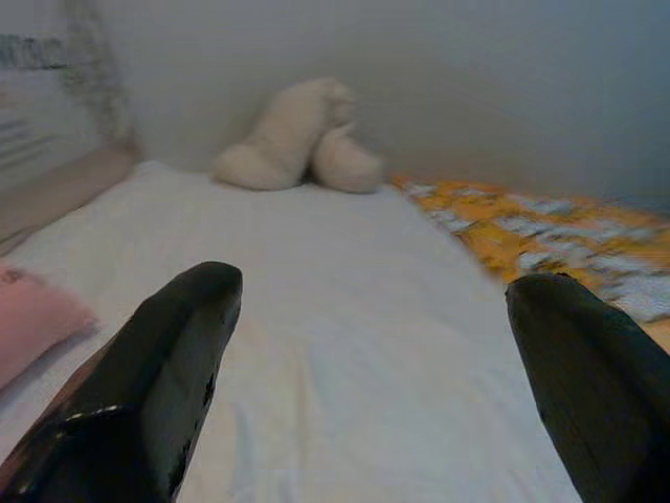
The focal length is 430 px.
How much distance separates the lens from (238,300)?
0.103 metres

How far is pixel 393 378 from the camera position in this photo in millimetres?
464

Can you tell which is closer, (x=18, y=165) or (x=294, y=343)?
(x=294, y=343)

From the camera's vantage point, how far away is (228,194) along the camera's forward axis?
3.323 feet

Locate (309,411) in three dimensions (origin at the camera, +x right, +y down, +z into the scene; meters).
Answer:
(-0.026, 0.148, 0.404)

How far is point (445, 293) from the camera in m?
0.666

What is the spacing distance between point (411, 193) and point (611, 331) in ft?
3.848

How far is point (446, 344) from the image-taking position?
21.09 inches

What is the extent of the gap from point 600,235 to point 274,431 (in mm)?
955

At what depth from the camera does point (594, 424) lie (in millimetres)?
68

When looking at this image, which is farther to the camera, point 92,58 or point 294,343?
point 92,58

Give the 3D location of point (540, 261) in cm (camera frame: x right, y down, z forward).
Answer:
(39.7, 0.9, 81.3)

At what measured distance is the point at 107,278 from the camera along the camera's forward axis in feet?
1.931

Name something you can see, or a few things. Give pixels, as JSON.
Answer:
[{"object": "cream plush toy", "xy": [299, 136]}]

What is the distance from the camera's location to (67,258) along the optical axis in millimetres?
630

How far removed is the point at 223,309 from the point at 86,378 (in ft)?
0.108

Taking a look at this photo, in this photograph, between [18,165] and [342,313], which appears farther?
[18,165]

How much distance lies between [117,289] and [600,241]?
0.988m
